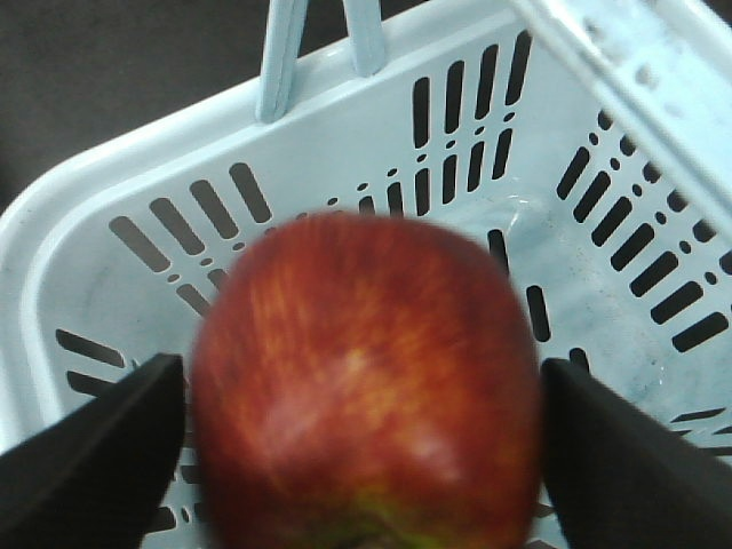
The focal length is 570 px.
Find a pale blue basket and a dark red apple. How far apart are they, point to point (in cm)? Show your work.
Pale blue basket: pixel (114, 195), depth ≈ 19.6 cm
Dark red apple: pixel (366, 388), depth ≈ 9.3 cm
Gap in the image plane ≈ 9.6 cm
Depth gap = 19.6 - 9.3 = 10.3 cm
Distance = √(gap in the image plane² + depth gap²) = √(9.6² + 10.3²) = 14.1 cm
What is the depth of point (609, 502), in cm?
9.3
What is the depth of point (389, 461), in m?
0.089
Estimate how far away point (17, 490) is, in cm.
6.9
